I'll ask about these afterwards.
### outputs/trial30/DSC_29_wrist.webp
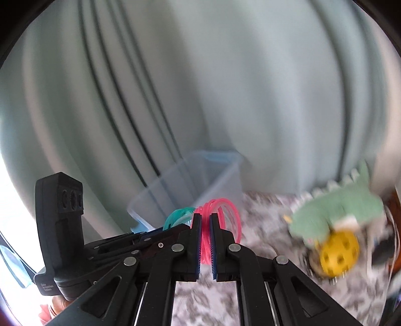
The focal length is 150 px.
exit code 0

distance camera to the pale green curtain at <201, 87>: 349 millimetres
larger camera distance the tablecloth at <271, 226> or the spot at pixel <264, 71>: the tablecloth at <271, 226>
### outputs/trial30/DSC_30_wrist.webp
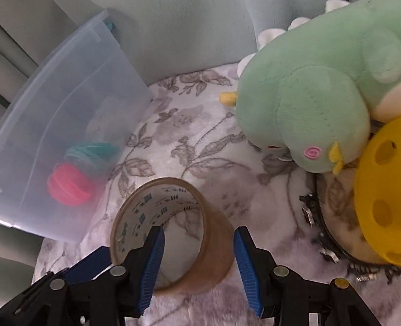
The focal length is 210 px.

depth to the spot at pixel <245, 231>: 110 millimetres
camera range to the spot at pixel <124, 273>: 71 millimetres
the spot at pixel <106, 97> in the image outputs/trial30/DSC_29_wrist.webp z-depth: 311 millimetres
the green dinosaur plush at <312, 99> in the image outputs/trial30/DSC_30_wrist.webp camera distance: 98 millimetres
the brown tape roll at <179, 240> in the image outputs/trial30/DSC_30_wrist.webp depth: 176 millimetres
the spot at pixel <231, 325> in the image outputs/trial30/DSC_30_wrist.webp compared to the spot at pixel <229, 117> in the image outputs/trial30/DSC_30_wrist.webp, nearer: the spot at pixel <231, 325> in the image outputs/trial30/DSC_30_wrist.webp
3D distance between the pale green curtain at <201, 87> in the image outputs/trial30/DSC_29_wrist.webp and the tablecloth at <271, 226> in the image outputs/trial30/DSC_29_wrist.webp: 406 millimetres
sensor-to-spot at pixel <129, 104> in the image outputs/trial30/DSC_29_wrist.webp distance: 365 millimetres
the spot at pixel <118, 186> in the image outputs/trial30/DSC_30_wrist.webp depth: 246 millimetres
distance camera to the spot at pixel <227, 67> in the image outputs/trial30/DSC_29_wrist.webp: 272 millimetres
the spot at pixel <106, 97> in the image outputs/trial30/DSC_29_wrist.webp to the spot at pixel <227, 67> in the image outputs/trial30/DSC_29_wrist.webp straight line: 316 millimetres
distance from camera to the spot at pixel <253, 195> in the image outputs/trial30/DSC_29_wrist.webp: 481 millimetres
